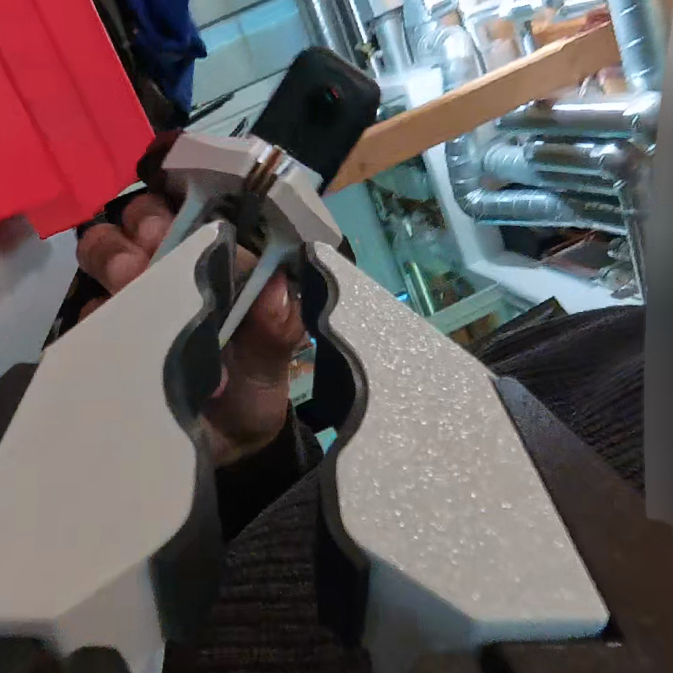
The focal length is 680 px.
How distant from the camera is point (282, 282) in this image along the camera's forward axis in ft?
0.817

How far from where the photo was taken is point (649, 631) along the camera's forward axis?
6.8cm

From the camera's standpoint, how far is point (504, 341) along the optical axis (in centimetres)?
38.1

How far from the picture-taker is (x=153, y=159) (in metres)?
0.237

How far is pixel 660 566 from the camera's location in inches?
2.89

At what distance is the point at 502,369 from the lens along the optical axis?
339mm

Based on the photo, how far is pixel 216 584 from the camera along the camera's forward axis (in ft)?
0.267

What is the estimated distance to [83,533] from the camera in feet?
0.233

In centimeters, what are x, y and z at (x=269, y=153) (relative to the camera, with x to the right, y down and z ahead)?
(-1.8, -4.7, 16.9)

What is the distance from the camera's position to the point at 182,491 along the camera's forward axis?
0.251 ft
